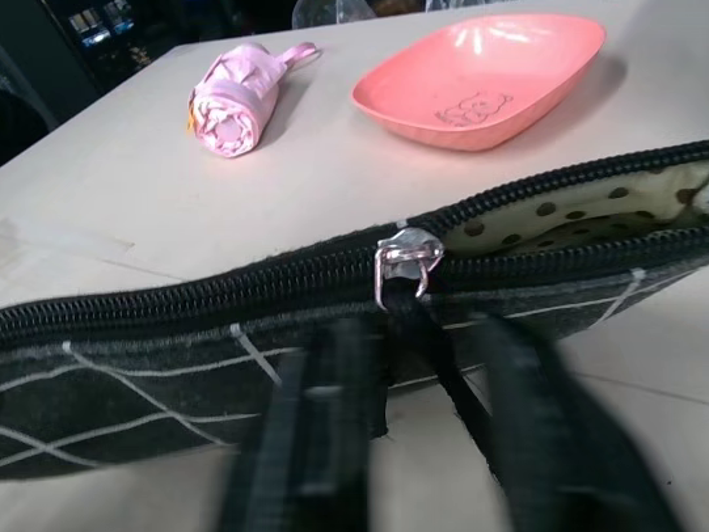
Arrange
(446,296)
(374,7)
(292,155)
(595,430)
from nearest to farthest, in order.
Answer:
1. (595,430)
2. (446,296)
3. (292,155)
4. (374,7)

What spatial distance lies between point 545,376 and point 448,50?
337 millimetres

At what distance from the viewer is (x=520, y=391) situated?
0.235ft

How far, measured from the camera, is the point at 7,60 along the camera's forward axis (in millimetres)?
1082

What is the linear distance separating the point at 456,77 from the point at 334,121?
0.10 metres

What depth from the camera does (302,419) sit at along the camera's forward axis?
6.4 cm

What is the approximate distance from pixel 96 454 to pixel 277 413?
10.1 cm

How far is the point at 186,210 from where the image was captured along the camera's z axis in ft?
1.20

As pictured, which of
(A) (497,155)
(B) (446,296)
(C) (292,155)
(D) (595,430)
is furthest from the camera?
(C) (292,155)

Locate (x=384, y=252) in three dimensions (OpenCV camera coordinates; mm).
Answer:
(5, -2, 87)

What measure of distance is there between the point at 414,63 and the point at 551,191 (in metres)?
0.30

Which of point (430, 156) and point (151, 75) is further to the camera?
point (151, 75)

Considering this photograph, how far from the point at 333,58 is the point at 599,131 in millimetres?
282

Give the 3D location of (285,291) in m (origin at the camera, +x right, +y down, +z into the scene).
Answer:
(-0.012, 0.005, 0.091)

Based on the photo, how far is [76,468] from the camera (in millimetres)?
146

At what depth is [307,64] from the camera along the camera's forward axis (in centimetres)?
49.5

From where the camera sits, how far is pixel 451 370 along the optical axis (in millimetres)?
93

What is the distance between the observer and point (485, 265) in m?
0.09

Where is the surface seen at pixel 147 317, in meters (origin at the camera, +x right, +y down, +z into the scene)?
(-0.038, 0.009, 0.094)

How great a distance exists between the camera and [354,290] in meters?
0.09

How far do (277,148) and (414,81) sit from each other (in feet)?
0.37

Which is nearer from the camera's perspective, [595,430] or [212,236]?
[595,430]

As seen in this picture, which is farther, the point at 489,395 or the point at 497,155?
the point at 497,155
